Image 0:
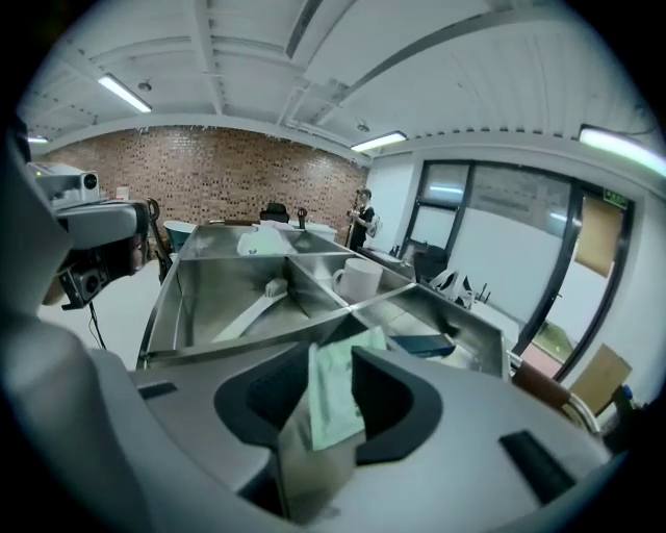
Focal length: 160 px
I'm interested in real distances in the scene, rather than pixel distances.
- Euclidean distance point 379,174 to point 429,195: 3.9 feet
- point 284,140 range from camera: 8.7 feet
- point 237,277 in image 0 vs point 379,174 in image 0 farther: point 379,174 in image 0
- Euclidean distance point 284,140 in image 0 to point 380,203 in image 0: 7.9 feet
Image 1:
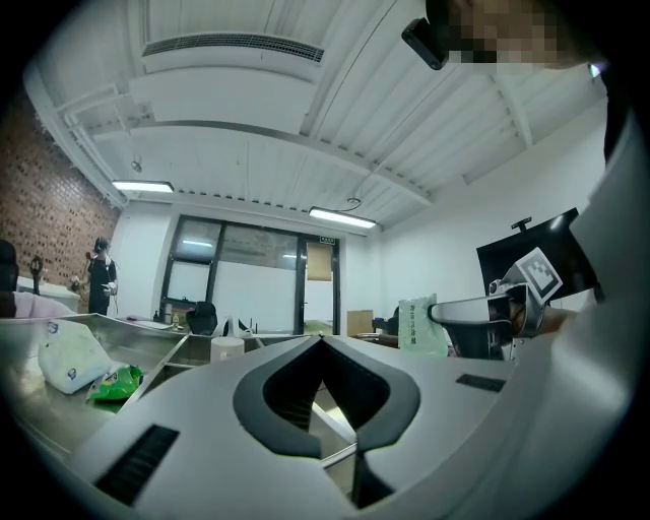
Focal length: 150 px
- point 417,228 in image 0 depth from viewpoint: 9.2 feet
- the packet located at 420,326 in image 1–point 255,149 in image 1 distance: 7.5 feet
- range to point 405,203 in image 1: 8.9 feet
